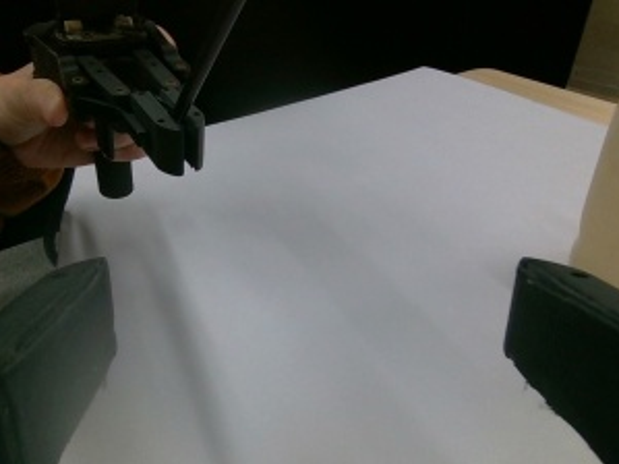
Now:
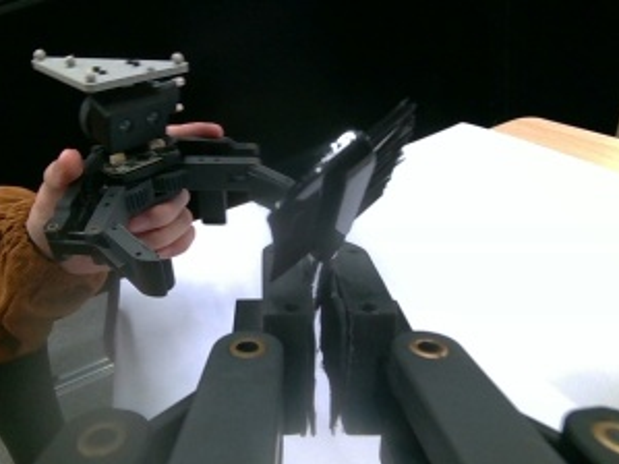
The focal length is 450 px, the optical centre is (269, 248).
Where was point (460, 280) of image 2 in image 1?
[418, 195]
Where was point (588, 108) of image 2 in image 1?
hidden
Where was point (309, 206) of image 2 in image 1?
moved
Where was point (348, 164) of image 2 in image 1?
moved
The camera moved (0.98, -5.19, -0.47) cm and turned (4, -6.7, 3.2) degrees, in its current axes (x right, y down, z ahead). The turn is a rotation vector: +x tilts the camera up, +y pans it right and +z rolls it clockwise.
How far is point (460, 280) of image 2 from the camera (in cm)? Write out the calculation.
Same point in image 1: (418, 195)
Lens distortion: small
Corrected for the turn = (418, 195) rotated by (-4, 6.7, -3.2) degrees = (475, 215)
Parallax in y = 215 - 280 = -65 px
Pixels from centre = 215 - 248 = -33 px
Depth = (focal length * move down - pixels from centre * move ahead) / parallax = (450 * (-5.19) - (-33) * (-0.47)) / (-65) = (-2335.5 - 15.51) / (-65) = -2351.01 / (-65) = 36.2 cm
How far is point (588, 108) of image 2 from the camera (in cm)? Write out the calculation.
Same point in image 1: hidden, so can't triangulate
Depth by eye ≈ 115.3 cm
